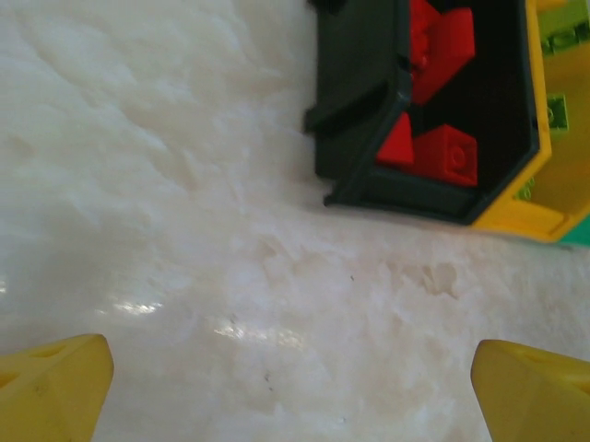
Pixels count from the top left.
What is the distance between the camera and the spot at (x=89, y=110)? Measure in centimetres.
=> The camera is 16.5 centimetres from the spot at (x=89, y=110).
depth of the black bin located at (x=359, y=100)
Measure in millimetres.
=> Looks like 180 millimetres.
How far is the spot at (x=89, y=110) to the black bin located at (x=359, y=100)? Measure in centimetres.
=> About 12.8 centimetres.
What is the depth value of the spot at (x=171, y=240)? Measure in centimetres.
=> The depth is 17.5 centimetres.
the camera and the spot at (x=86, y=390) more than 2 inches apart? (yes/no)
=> Yes
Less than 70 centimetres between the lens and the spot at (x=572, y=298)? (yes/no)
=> Yes
